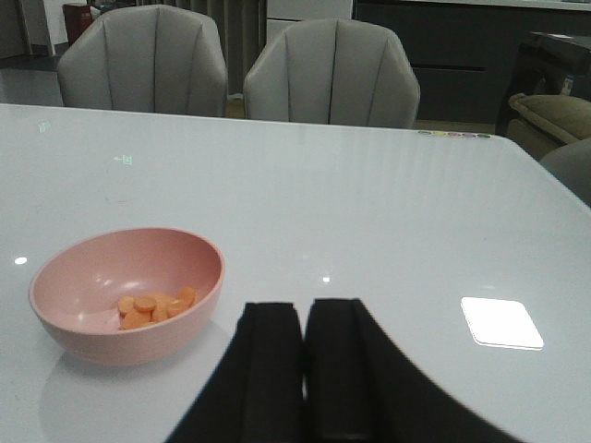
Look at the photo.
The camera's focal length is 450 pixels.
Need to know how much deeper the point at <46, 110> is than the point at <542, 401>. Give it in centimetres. Around 57.8 cm deeper.
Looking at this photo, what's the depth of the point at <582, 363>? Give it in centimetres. About 35.6 cm from the camera.
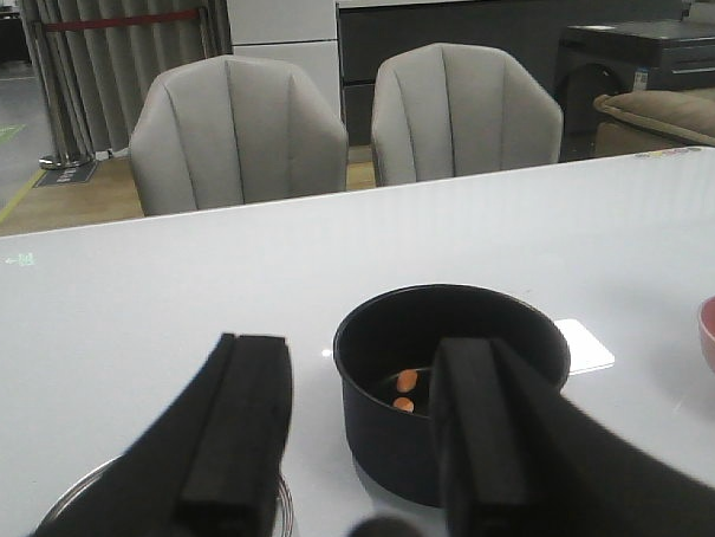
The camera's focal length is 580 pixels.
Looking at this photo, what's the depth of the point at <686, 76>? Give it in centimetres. About 186.0 cm from the camera.
